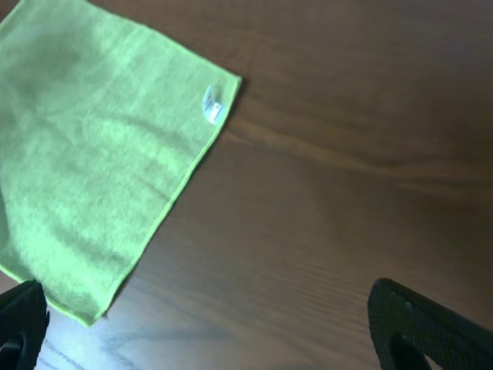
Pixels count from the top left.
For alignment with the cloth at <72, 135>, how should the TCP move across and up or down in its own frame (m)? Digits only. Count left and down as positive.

[+0.143, +0.031]

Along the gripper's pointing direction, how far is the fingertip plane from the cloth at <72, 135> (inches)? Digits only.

10.9

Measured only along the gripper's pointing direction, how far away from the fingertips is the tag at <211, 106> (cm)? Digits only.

28.3

